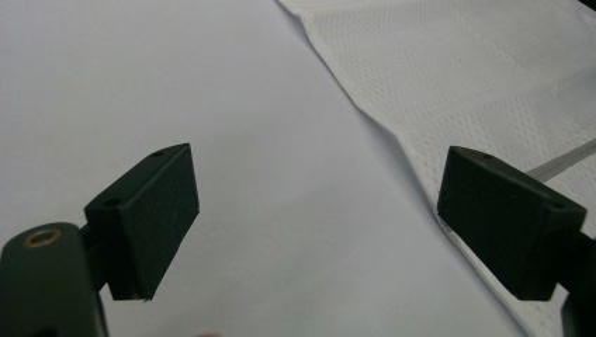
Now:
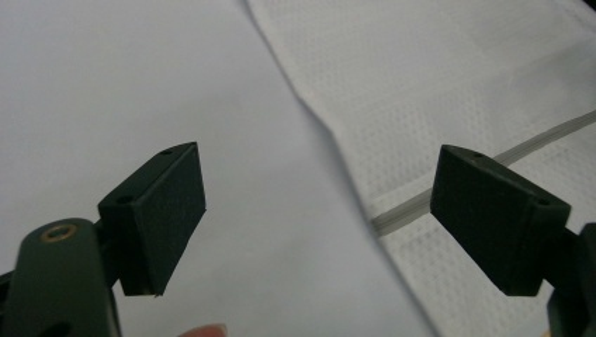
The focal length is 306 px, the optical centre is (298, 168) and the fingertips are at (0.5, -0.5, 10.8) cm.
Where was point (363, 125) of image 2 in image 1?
[422, 130]
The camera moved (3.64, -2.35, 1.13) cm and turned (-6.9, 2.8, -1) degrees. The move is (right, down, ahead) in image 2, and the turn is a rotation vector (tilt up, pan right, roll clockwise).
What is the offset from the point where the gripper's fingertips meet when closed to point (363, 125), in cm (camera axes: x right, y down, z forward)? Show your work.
Same point in image 1: (422, 130)
Lens distortion: small
Without the rotation = (422, 130) rotated by (6.9, -2.8, 1) degrees = (408, 95)
Parallax in x = 408 - 363 = 45 px
Pixels from centre = 408 - 298 = 110 px
Depth = (focal length * move right - pixels from centre * move ahead) / parallax = (306 * 3.64 - 110 * 1.13) / 45 = (1113.84 - 124.3) / 45 = 989.54 / 45 = 22.0 cm
Right of the camera = (x - centre x) * depth / focal length = (363 - 298) * 22.0 / 306 = 4.7 cm
Down from the camera = (y - centre y) * depth / focal length = (125 - 168) * 22.0 / 306 = -3.1 cm
From the fingertips = (right, down, depth) - fingertips = (4.7, -3.1, 22.0) - (0.5, -0.5, 10.8) = (4.2, -2.6, 11.2) cm
Between the fingers? no
